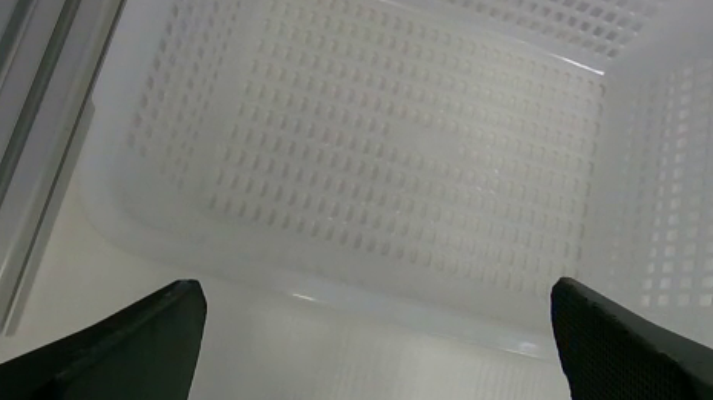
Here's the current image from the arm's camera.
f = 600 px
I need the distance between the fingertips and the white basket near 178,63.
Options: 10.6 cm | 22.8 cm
22.8 cm
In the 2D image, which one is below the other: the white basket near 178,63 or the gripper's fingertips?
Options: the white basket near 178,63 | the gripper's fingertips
the gripper's fingertips
